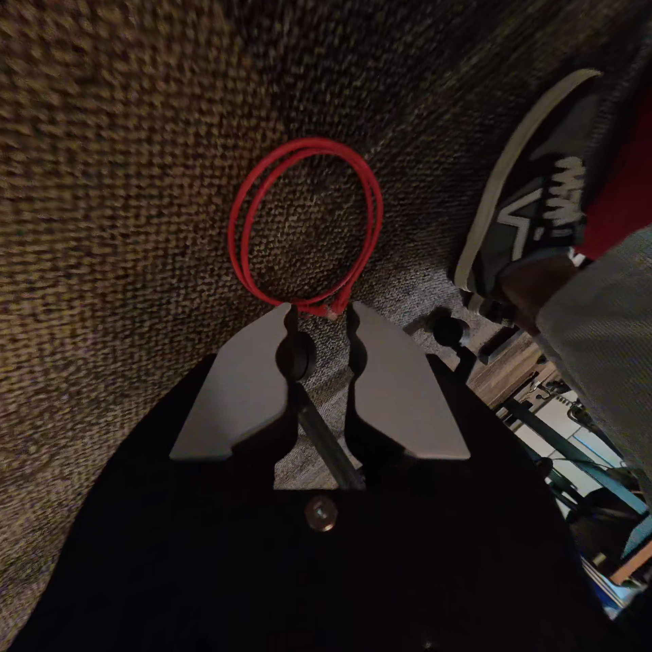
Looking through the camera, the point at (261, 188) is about 8 inches away.
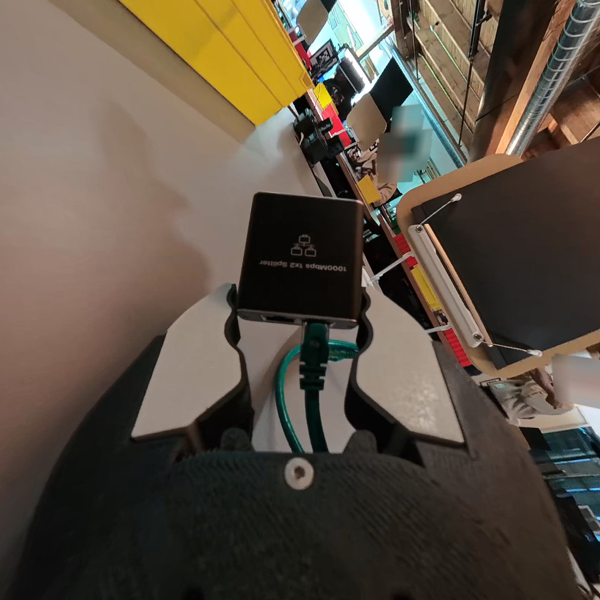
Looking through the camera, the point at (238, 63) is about 12 inches away.
